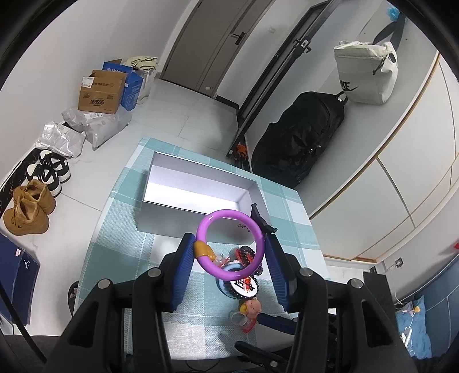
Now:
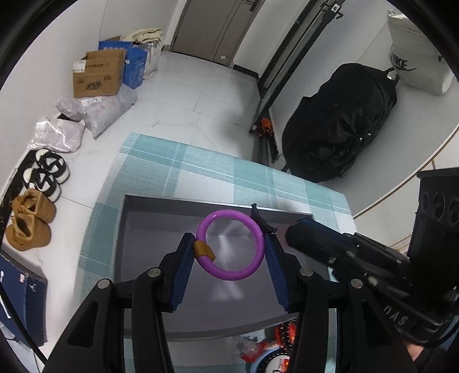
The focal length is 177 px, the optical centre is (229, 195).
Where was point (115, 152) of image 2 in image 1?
[111, 163]
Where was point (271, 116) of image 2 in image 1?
[247, 142]
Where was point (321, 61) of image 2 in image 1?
[290, 92]
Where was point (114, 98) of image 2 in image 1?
[112, 116]
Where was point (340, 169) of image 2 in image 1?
[297, 176]
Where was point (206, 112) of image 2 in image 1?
[189, 137]
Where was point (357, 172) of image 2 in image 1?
[313, 178]
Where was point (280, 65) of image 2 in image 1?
[258, 96]
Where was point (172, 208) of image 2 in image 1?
[175, 165]
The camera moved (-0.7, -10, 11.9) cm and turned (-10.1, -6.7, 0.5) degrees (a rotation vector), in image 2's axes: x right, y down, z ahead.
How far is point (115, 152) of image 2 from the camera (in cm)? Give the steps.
Match in image 1: (111, 163)
Lens distortion: too large to triangulate
Depth by eye ≈ 64.4 cm
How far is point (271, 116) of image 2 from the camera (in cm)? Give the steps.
Match in image 1: (247, 142)
Lens distortion: too large to triangulate
Depth by eye ≈ 118.2 cm
